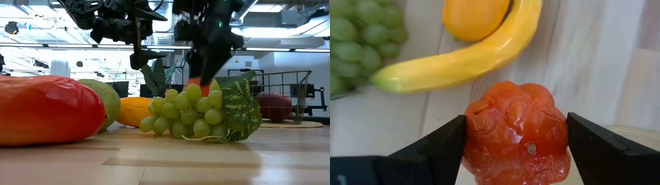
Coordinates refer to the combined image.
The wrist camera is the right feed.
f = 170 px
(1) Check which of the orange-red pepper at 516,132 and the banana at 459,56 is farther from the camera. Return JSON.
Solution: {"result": "banana"}
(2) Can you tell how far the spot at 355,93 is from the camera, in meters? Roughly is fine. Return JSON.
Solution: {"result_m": 0.18}
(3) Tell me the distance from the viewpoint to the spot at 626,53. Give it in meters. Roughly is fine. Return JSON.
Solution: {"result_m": 0.20}
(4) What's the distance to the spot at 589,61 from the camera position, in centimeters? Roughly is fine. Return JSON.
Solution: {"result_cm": 20}
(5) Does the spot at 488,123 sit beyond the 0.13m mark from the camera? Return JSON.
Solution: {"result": false}
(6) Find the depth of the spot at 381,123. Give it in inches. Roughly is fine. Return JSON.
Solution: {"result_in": 7}
